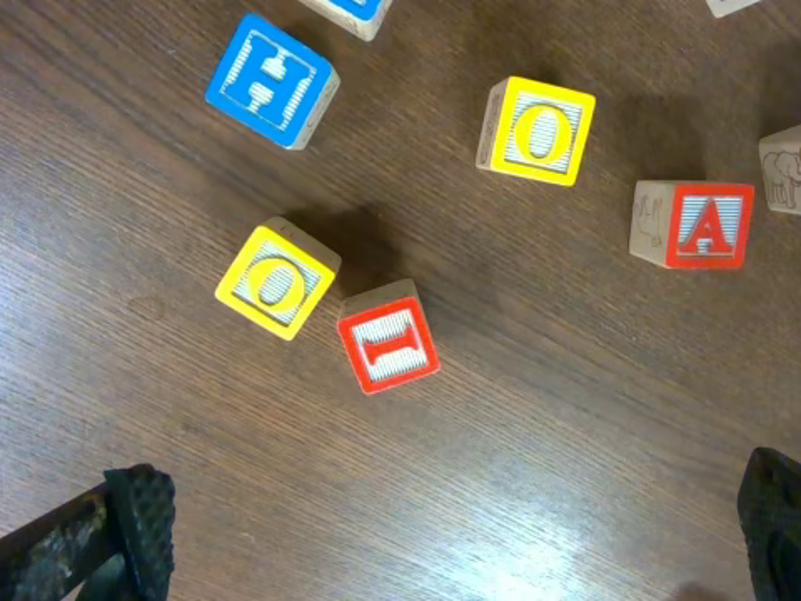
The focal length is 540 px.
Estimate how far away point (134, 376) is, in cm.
21.7
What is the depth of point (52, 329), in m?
0.209
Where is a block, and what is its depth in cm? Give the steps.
Location: (536, 117)
Opposite edges: (524, 176), (545, 84)
Apparent span = sqrt((545 - 524)^2 + (176 - 84)^2) = 94 px
True span: about 3.0 cm
Distance = focal length * true span / apparent span = 540 * 3.0 / 94 = 17.2 cm
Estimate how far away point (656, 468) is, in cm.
25.0
